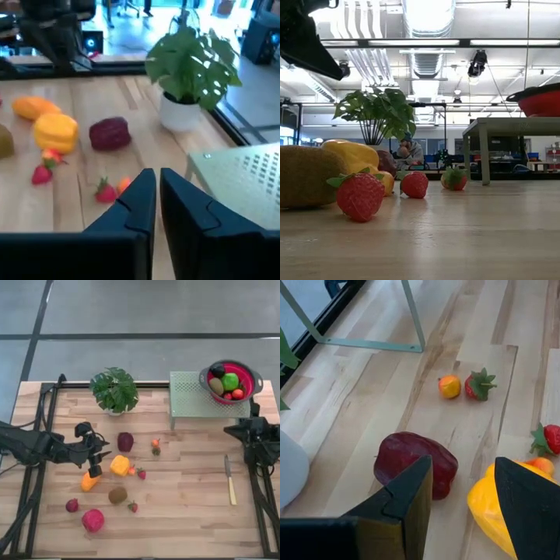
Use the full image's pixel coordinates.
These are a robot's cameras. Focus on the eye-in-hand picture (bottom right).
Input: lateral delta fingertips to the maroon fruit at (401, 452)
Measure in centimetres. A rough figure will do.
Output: left 5 centimetres
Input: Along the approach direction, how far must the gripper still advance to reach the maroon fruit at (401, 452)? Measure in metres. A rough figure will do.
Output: 0.12 metres
